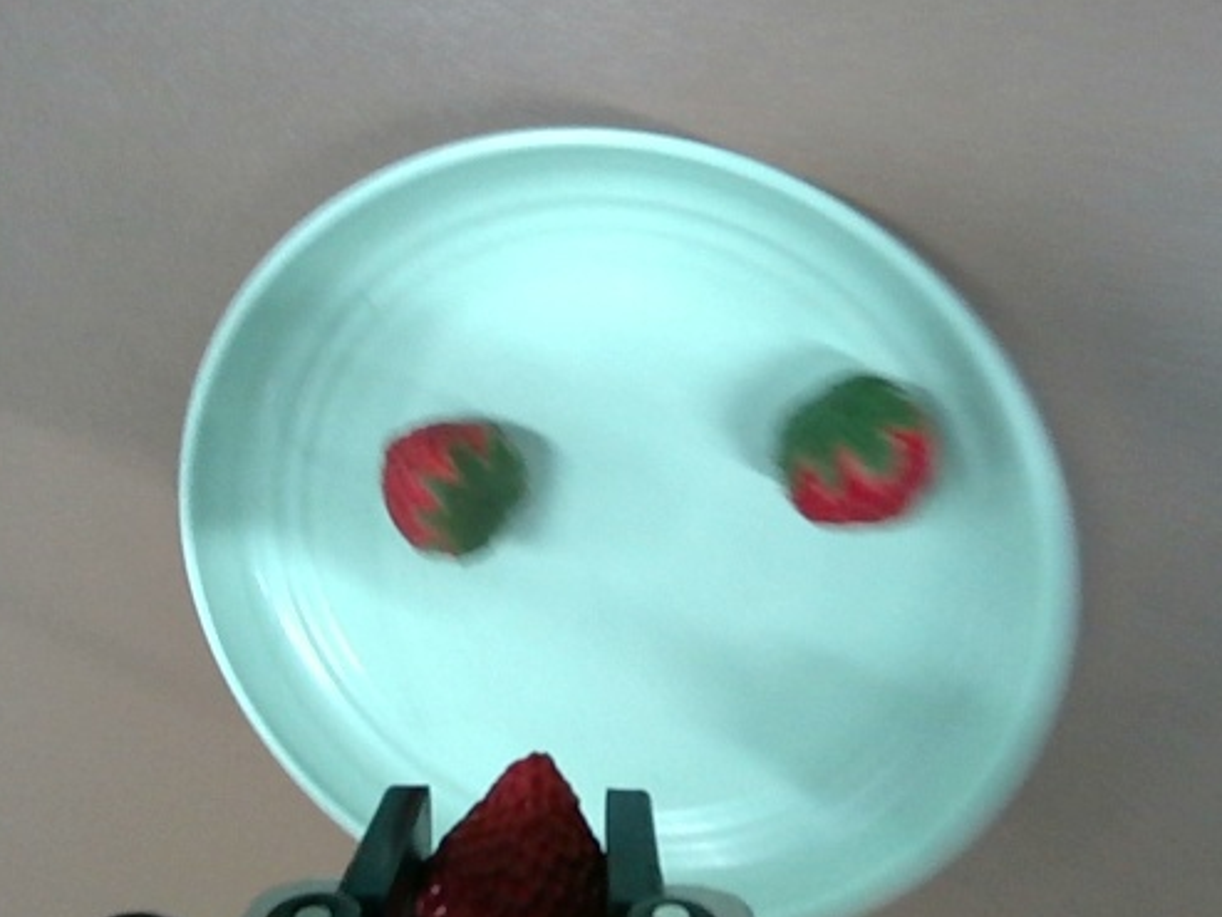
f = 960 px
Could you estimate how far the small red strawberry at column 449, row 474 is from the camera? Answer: The distance between the lens and the small red strawberry at column 449, row 474 is 0.204m.
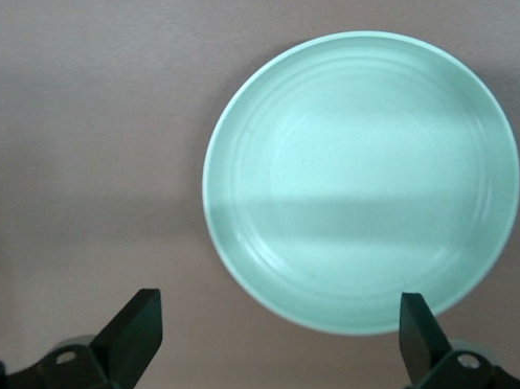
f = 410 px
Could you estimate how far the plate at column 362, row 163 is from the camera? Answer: The distance between the lens and the plate at column 362, row 163 is 0.276m.
